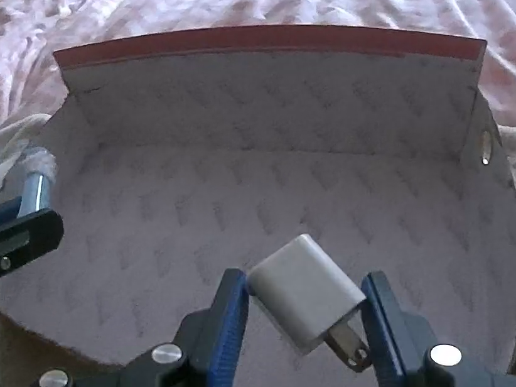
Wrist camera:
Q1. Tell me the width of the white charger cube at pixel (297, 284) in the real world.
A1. Around 25 mm across.

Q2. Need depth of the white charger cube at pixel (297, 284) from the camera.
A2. 109 mm from the camera.

